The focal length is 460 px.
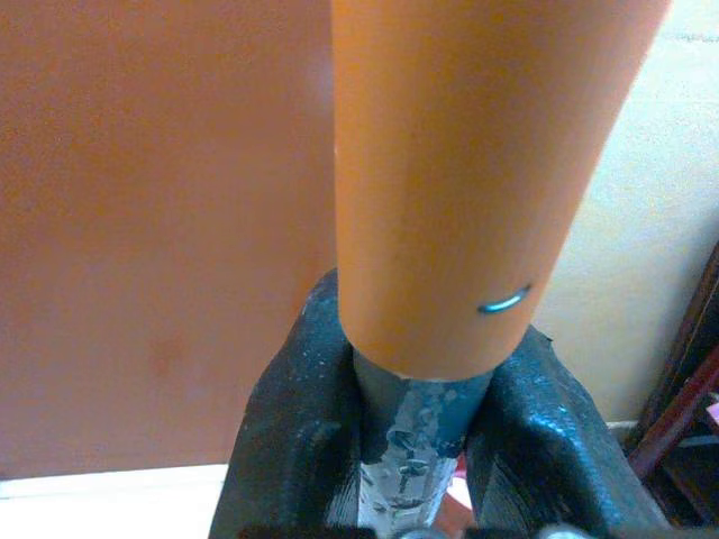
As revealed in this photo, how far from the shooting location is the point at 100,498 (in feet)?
2.754

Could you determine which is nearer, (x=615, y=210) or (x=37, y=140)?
(x=37, y=140)

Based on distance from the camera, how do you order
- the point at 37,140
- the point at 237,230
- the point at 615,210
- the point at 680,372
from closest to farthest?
1. the point at 37,140
2. the point at 237,230
3. the point at 615,210
4. the point at 680,372

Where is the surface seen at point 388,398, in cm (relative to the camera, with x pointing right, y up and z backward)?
(0.3, -1.8, -6.5)

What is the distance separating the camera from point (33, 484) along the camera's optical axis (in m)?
0.812

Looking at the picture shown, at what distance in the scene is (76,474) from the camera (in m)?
0.815

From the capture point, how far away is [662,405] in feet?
2.715

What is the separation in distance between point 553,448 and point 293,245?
53.1 cm

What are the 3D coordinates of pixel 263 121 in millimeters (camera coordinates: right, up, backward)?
(-103, 152, -467)

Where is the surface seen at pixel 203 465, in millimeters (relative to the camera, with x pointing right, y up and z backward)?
(-303, -368, -862)

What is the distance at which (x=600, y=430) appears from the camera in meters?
0.062

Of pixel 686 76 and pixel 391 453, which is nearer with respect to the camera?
pixel 391 453

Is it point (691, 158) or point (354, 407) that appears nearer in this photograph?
point (354, 407)

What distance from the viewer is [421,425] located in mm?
67

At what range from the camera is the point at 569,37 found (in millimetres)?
36

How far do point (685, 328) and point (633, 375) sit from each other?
0.538 feet

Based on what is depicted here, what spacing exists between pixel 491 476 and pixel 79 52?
0.482 meters

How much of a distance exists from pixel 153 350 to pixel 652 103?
0.742 meters

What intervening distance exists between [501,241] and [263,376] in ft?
0.131

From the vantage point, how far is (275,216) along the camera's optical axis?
54.4 centimetres

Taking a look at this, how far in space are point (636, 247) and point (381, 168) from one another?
0.809m

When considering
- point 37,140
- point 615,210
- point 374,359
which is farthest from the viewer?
point 615,210

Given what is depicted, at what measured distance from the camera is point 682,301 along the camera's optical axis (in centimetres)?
82.7
